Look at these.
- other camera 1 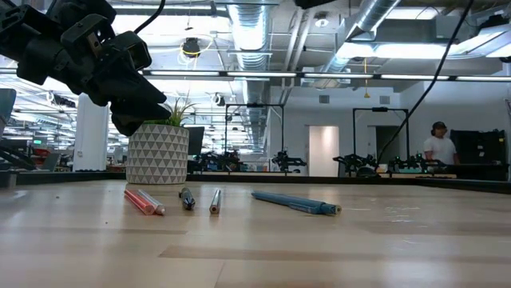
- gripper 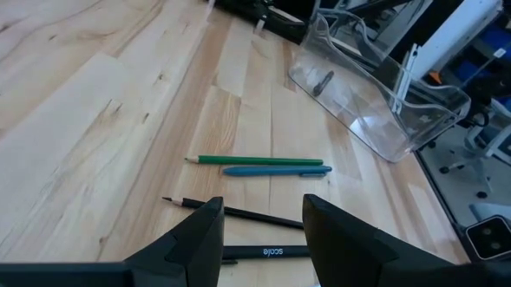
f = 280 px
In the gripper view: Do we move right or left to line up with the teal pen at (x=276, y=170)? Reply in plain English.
Right, that's it.

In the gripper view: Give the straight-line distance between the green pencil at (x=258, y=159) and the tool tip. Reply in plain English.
Roughly 19.2 centimetres.

